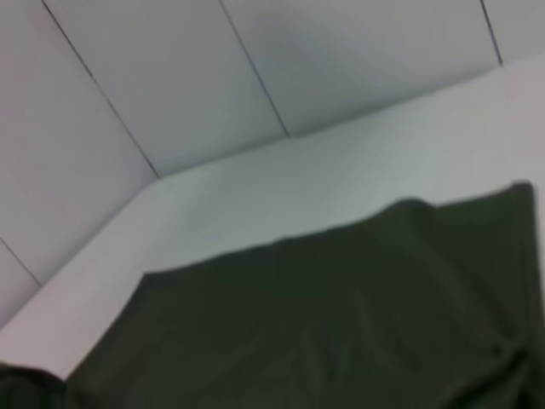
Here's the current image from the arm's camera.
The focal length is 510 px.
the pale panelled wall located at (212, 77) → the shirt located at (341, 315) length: 0.659 m
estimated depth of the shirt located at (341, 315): 0.464 m
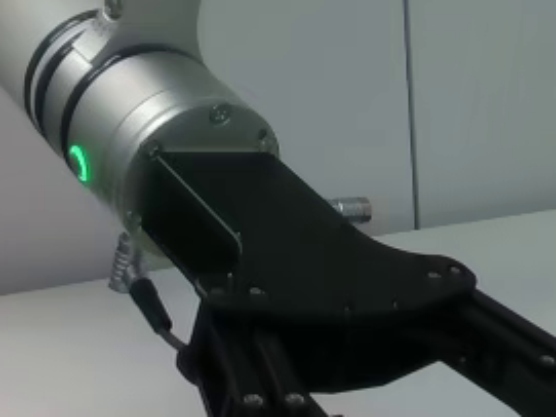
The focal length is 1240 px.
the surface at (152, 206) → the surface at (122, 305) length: 0.366 m
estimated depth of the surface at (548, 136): 0.912 m
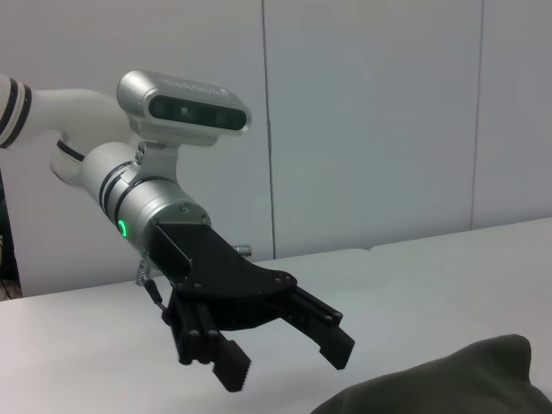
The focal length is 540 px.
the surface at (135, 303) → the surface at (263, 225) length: 0.250 m
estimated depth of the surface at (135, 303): 0.738 m
